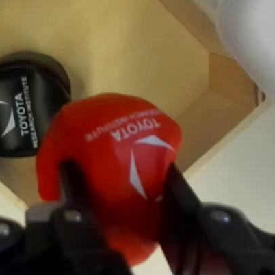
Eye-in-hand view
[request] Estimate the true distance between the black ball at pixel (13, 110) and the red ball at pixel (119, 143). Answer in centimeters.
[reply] ~9.0 cm
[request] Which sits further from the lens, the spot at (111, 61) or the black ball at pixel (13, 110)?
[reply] The spot at (111, 61)
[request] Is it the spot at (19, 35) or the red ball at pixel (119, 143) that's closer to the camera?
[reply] The red ball at pixel (119, 143)
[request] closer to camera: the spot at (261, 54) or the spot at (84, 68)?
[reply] The spot at (261, 54)
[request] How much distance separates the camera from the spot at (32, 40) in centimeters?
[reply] ~27.8 cm
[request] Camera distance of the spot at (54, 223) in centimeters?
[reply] ~12.1 cm
